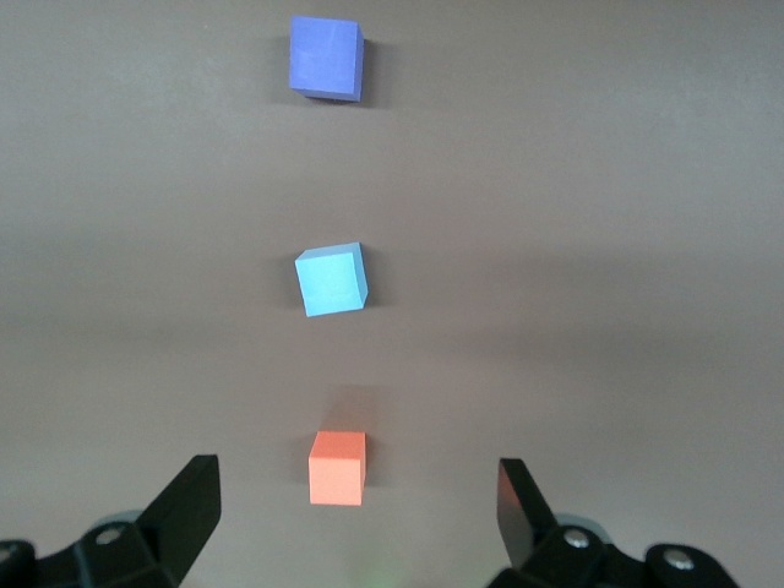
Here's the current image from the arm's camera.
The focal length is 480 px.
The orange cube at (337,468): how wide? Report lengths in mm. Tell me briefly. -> Roughly 68 mm.
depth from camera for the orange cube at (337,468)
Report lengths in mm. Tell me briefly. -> About 548 mm from the camera.
